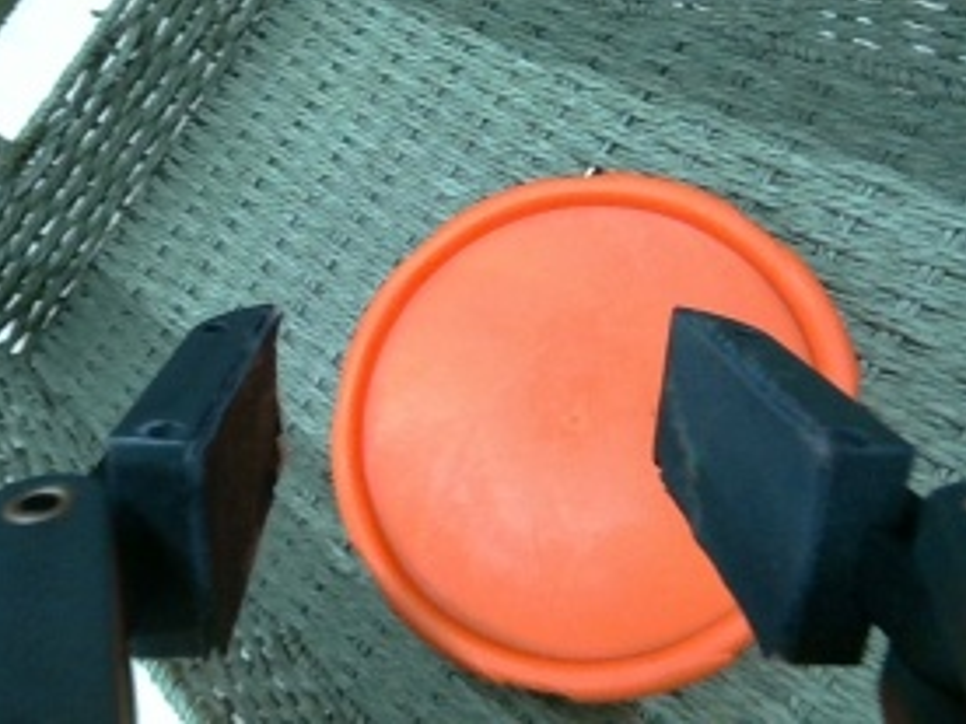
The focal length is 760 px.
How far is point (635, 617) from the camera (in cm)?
19.4
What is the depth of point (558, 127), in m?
0.269
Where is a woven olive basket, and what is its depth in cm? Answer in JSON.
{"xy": [183, 113], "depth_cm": 34.8}
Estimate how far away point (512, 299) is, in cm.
24.0
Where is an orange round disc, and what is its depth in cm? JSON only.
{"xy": [582, 424], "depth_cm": 22.1}
